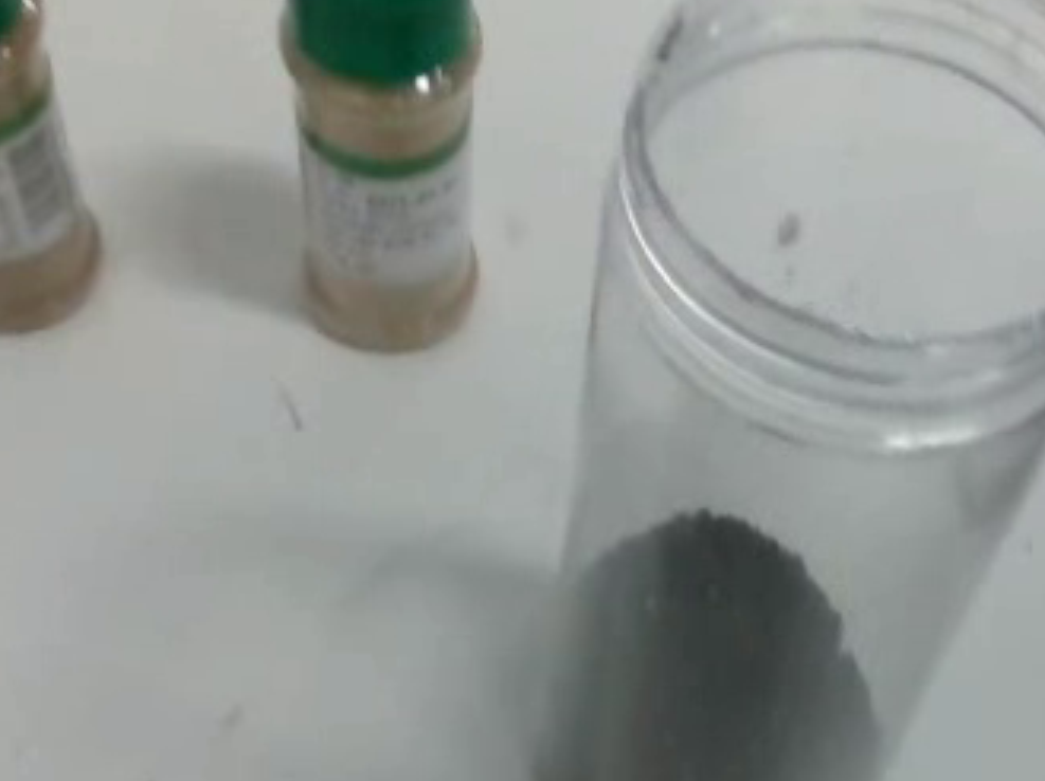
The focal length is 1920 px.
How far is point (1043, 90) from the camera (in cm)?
23.7
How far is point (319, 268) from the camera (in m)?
0.40
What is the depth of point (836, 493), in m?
0.23
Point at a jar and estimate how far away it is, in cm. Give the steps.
Pixel: (875, 214)
Endpoints: (589, 363), (1020, 498)
Apparent size = √((1020 − 589)² + (498 − 363)²) = 452 px
Real size ≈ 5.8 cm
Depth = focal length × real size ÷ apparent size = 1920 × 5.8 ÷ 452 = 24.6 cm
